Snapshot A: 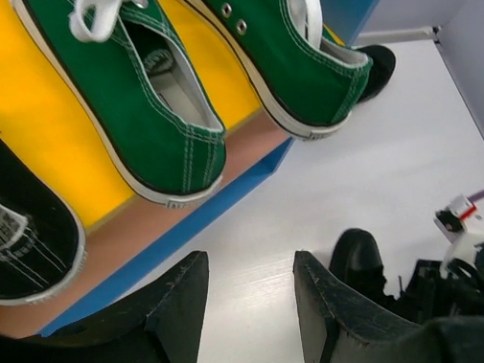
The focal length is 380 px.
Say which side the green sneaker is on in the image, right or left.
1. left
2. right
1. left
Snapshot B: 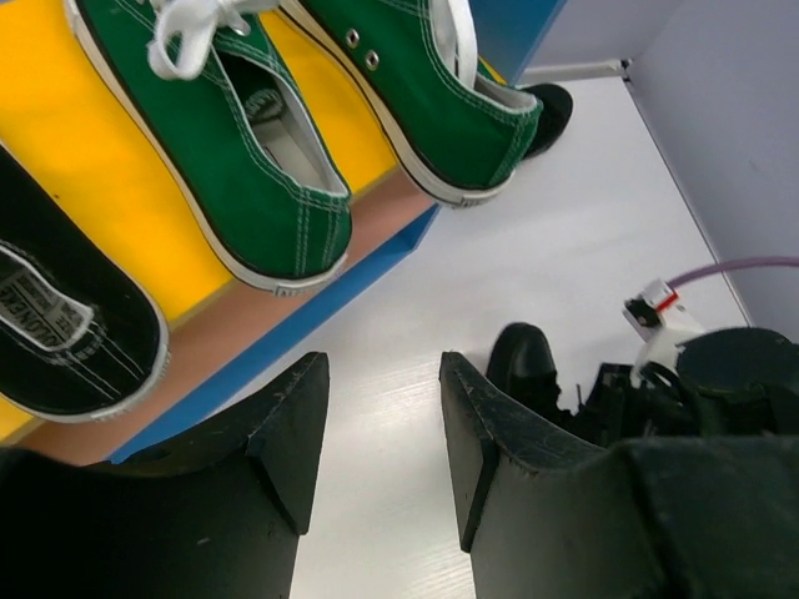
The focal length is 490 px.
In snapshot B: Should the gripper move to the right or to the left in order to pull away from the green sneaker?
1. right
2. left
1. right
